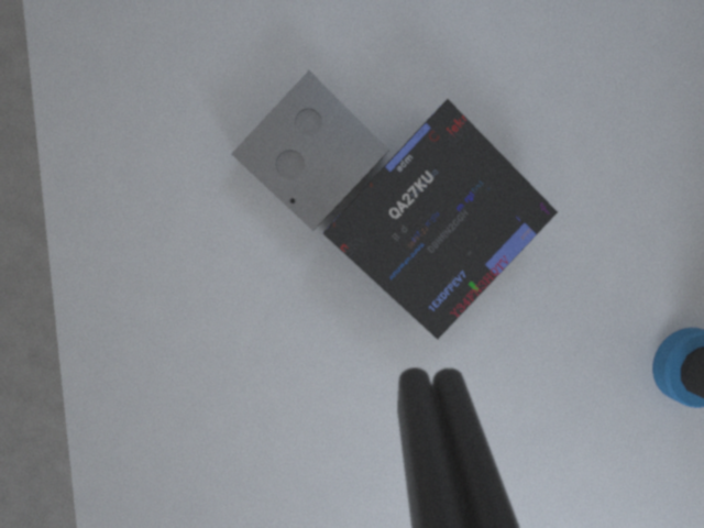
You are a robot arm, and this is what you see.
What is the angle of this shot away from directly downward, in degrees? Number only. 7
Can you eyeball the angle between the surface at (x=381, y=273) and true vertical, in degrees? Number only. 90
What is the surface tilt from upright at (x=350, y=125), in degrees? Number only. 90
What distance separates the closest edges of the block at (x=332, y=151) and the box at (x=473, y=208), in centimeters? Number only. 0.7
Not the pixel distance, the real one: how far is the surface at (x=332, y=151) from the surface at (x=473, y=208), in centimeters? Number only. 14.3
